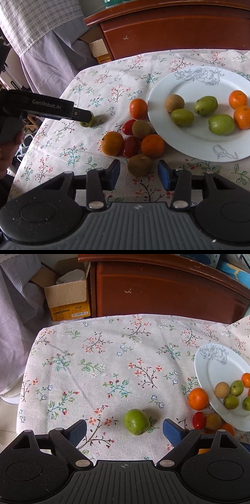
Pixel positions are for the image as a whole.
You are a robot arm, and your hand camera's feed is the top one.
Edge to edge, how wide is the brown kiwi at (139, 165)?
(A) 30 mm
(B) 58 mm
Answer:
(A) 30 mm
